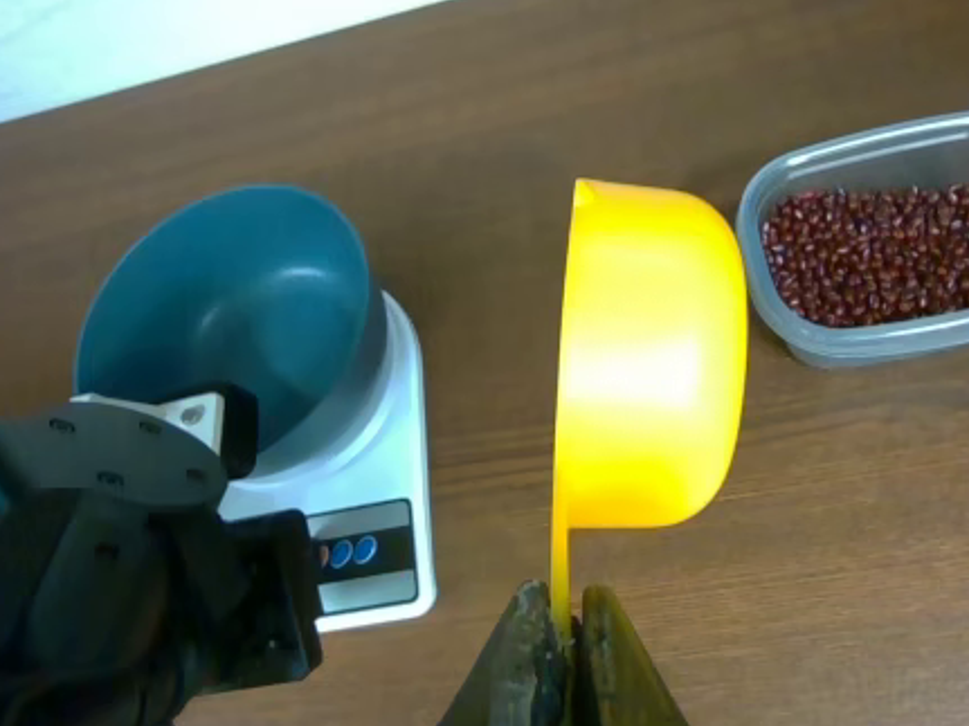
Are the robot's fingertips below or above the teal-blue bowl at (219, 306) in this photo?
Below.
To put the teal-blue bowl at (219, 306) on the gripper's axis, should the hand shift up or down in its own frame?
Down.
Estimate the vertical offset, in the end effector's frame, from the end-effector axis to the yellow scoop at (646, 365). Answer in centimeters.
2.8 centimeters up.
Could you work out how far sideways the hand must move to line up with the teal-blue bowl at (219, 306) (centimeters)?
22.1 centimeters left.
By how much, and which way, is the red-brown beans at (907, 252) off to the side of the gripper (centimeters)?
17.3 centimeters right.
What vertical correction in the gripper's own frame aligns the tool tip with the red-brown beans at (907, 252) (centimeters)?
4.0 centimeters down.
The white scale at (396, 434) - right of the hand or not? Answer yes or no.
No.
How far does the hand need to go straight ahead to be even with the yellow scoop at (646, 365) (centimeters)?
1.9 centimeters.
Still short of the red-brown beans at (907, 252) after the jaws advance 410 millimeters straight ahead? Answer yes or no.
No.
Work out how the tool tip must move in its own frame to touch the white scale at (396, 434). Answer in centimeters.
10.4 centimeters left / 14.6 centimeters down / 28.9 centimeters forward.
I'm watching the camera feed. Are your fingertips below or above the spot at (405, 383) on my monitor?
Below.
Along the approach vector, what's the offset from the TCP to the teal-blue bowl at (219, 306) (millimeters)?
347 millimeters.
